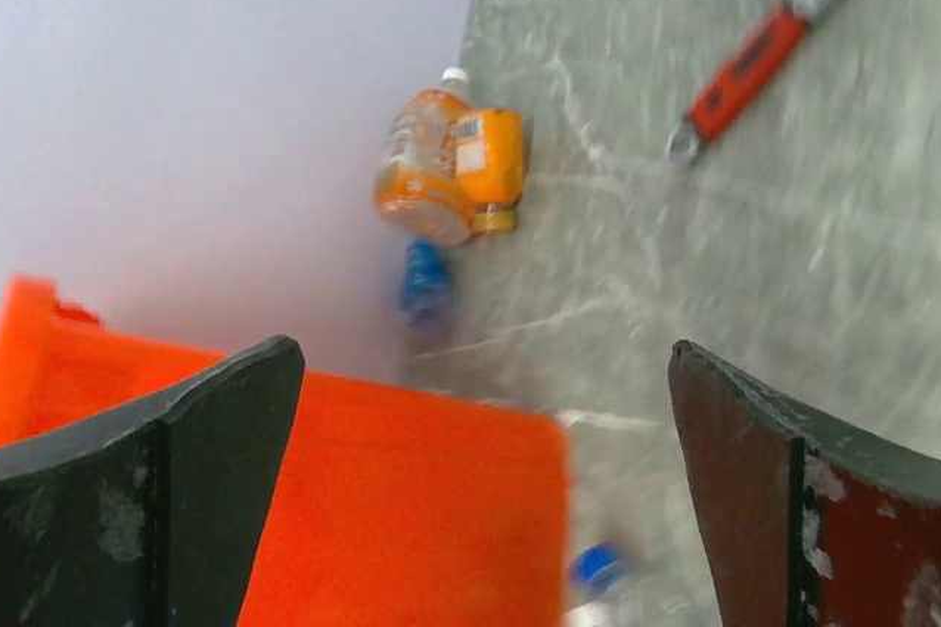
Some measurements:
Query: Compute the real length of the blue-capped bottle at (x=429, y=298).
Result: approx. 0.104 metres
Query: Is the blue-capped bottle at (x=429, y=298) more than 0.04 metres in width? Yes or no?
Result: yes
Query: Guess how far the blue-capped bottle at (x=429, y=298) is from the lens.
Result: approx. 0.686 metres
